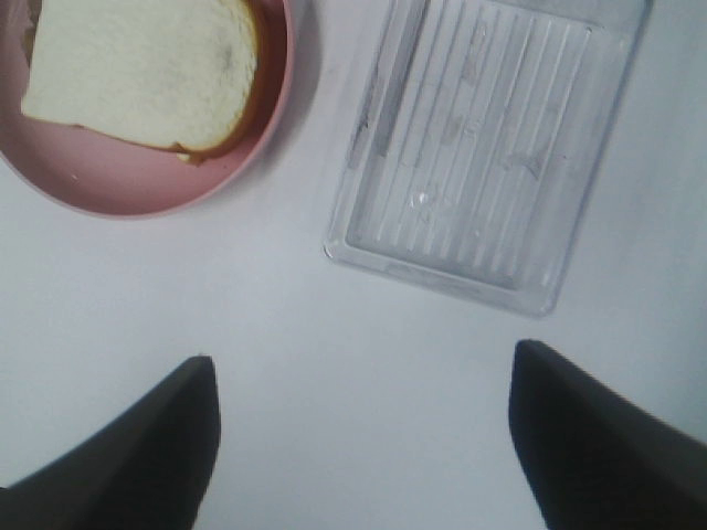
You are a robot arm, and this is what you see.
What's the spatial distance between the top bread slice @ (144, 72) and the spot at pixel (445, 349)? Measure in centimetres.
Answer: About 24.4 centimetres
What's the straight distance from the spot at pixel (419, 240) over to the spot at pixel (572, 416)? Measure in centimetres.
Answer: About 26.4 centimetres
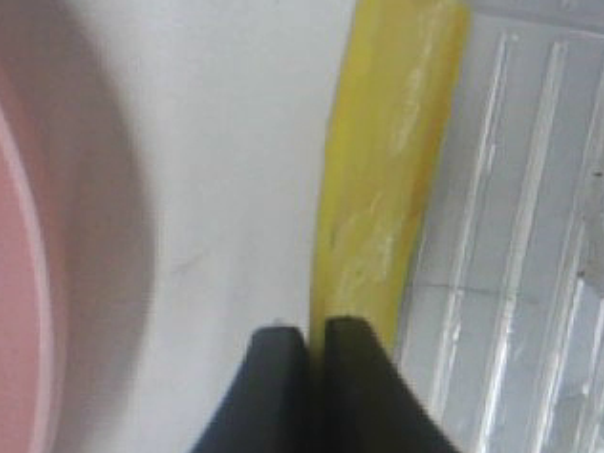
What's the spatial distance between the spot at pixel (75, 201) and the spot at pixel (434, 452)? Measure in centimetres.
Answer: About 13.1 centimetres
What's the straight distance from the spot at pixel (123, 211) over to the spot at pixel (25, 367)? Measure in centimetres.
Answer: About 3.8 centimetres
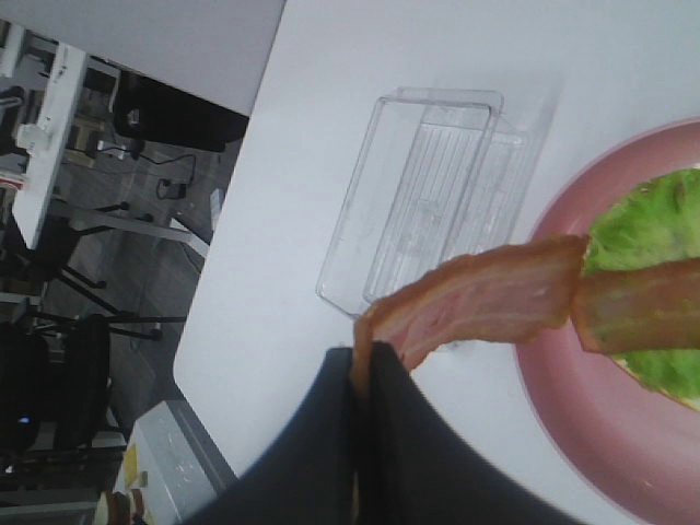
What's the spatial distance between the spot at pixel (114, 207) and the spot at pixel (456, 470)? Measure in centimetres.
Answer: About 380.7 centimetres
What's the straight distance from the grey floor @ (115, 186) over to the spot at pixel (298, 234)? Measure in centimetres.
Answer: About 358.8 centimetres
